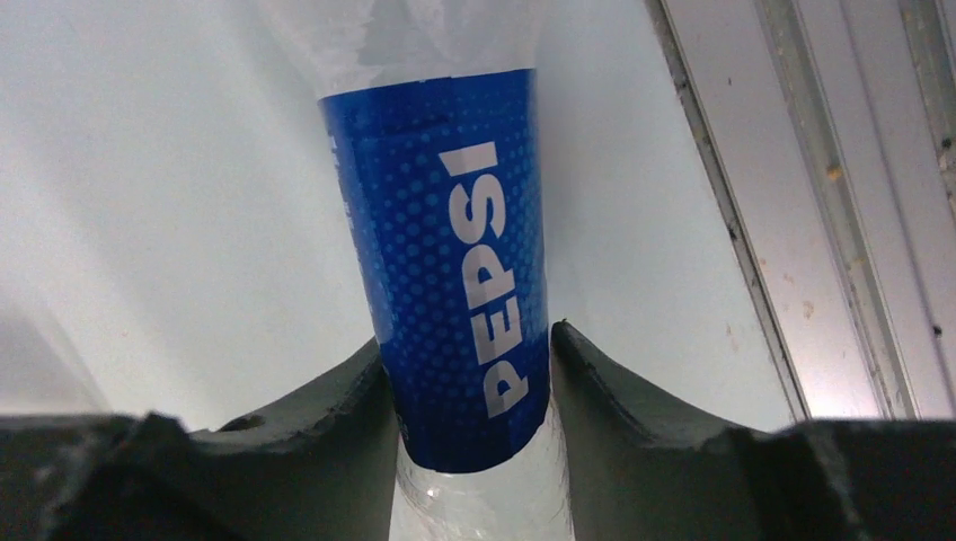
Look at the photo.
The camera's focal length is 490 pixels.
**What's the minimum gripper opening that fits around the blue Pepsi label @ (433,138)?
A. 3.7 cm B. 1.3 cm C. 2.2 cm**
A. 3.7 cm

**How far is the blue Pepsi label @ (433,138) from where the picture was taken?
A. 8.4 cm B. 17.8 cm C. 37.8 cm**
A. 8.4 cm

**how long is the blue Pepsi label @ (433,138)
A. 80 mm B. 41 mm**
A. 80 mm

